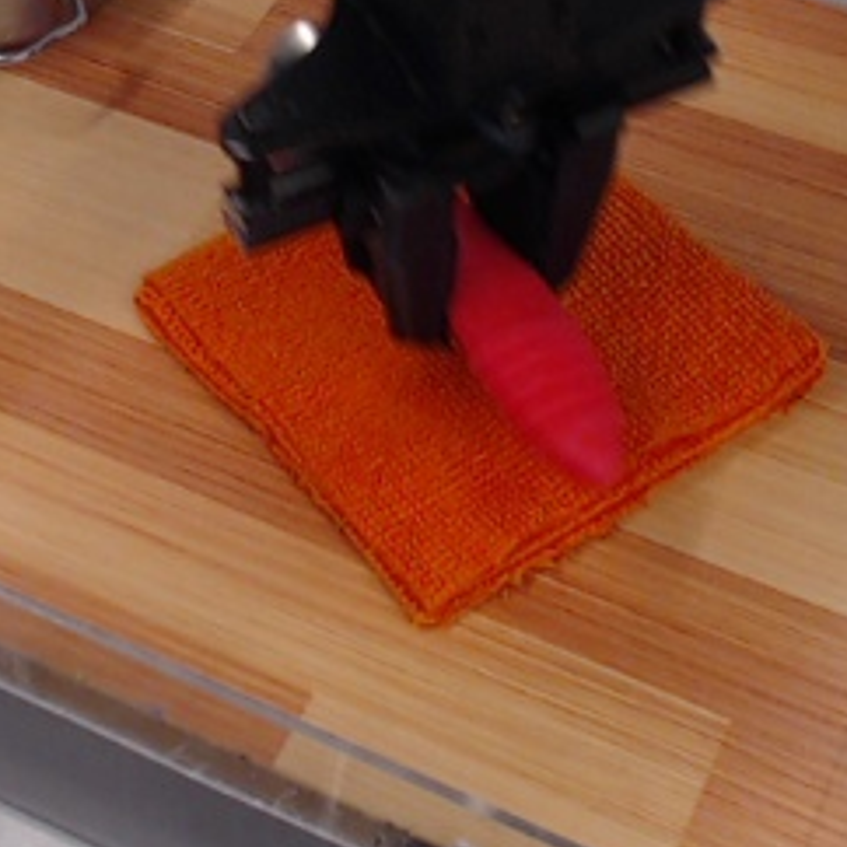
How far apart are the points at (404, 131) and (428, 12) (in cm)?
2.7
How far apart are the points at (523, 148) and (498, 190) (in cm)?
3.1
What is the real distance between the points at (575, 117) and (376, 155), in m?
0.04
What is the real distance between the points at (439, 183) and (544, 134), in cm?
3.1
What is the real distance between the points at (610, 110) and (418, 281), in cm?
4.8
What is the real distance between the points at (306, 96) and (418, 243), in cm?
3.8
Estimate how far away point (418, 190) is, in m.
0.38
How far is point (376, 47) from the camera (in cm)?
38.6
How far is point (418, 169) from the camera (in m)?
0.39
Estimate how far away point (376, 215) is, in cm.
38.8
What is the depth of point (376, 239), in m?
0.39
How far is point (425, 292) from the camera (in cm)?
40.8
